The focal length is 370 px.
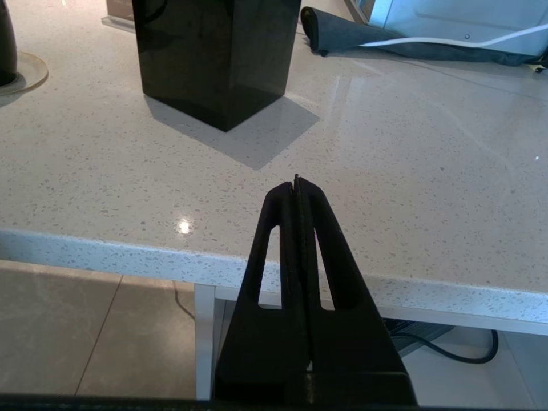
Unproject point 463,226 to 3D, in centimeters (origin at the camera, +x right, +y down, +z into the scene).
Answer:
(17.5, 1.9, 34.4)

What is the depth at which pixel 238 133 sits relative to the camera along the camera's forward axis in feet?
1.29

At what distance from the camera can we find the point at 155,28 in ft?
1.24

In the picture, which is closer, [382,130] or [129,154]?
[129,154]

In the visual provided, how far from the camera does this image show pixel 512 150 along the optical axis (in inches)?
17.89

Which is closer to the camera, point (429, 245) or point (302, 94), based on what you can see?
point (429, 245)

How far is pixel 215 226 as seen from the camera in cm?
29.7

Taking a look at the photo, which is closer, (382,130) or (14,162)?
(14,162)

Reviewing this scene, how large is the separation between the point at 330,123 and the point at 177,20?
19.8 cm

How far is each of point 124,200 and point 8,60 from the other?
0.25 m

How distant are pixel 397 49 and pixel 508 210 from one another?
0.37 meters

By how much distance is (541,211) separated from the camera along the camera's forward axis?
37.7 cm

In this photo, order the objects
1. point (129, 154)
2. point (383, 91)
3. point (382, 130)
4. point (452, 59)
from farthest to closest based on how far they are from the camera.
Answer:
1. point (452, 59)
2. point (383, 91)
3. point (382, 130)
4. point (129, 154)

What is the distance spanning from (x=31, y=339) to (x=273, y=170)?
3.587 ft

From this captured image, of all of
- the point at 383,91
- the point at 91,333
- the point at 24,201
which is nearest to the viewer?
the point at 24,201

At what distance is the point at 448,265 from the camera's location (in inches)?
12.10

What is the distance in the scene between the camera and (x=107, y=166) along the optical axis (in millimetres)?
326

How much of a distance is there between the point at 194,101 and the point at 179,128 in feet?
0.11

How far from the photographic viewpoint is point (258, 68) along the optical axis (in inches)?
15.46

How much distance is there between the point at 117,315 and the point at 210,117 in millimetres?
964

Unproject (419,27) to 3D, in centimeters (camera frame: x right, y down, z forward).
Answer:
(26.7, -32.7, 67.9)

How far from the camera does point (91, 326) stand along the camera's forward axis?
43.62 inches

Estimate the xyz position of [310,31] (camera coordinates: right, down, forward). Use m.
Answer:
(0.058, -0.283, 0.598)
